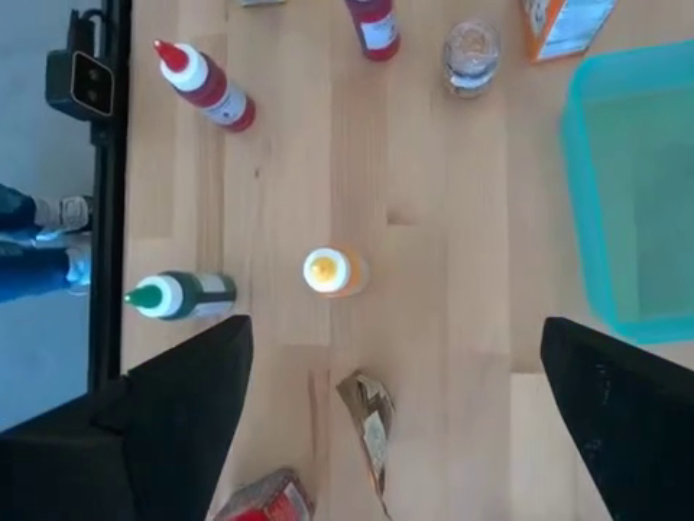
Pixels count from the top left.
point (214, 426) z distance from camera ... 8.7 centimeters.
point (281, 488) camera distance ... 35.2 centimeters.
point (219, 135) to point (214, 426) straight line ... 36.3 centimeters.
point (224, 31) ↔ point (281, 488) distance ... 38.2 centimeters.
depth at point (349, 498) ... 37.4 centimeters.
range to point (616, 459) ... 8.0 centimeters.
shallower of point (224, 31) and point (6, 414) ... Point (224, 31).
